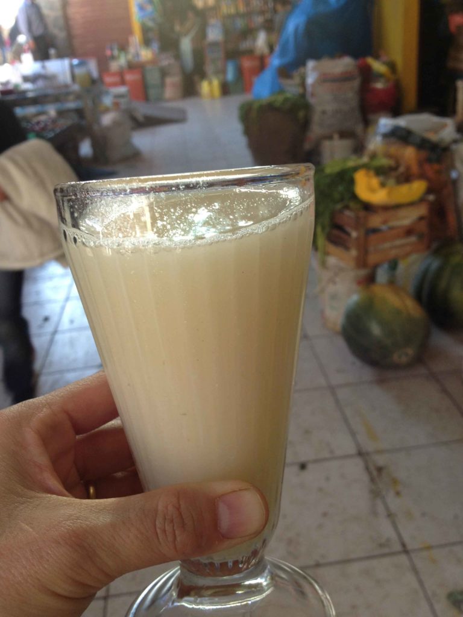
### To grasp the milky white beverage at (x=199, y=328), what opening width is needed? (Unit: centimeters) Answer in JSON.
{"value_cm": 6.9}

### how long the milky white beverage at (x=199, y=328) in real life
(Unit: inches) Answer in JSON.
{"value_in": 4.8}

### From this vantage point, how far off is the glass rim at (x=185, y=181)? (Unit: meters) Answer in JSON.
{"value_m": 0.264}

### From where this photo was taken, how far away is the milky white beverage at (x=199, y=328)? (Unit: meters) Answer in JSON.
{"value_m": 0.270}

